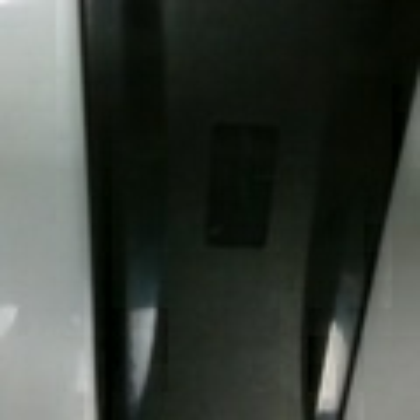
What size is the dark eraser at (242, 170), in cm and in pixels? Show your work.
True span ~ 2.0 cm
Edge pixels: (235, 247), (246, 128)
Apparent span = sqrt((246 - 235)**2 + (247 - 128)**2) = 120 px
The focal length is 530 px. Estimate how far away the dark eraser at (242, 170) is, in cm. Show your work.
Depth = focal length * true span / apparent span = 530 * 2.0 / 120 = 8.8 cm
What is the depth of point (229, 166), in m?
0.081
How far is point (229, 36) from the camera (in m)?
0.073
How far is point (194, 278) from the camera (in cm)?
9.1
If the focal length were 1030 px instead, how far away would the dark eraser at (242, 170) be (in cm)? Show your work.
Depth = focal length * true span / apparent span = 1030 * 2.0 / 120 = 17.2 cm
